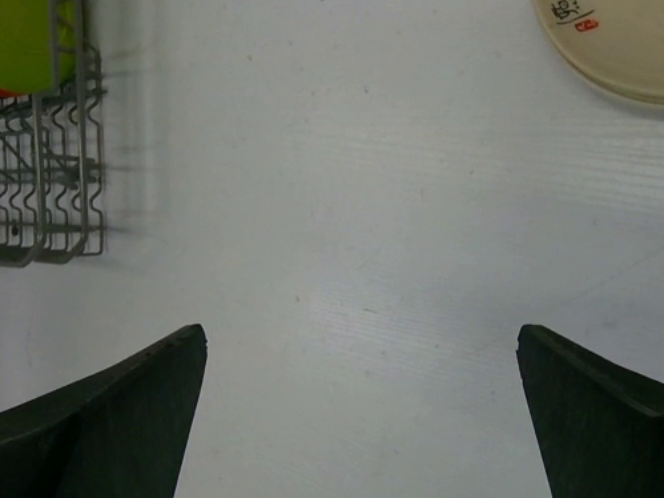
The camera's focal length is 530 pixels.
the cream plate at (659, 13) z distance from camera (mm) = 243
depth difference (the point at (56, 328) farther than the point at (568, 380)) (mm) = 471
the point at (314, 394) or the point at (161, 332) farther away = point at (161, 332)
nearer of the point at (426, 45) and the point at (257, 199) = point at (426, 45)
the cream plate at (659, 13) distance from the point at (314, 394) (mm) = 315
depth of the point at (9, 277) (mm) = 627
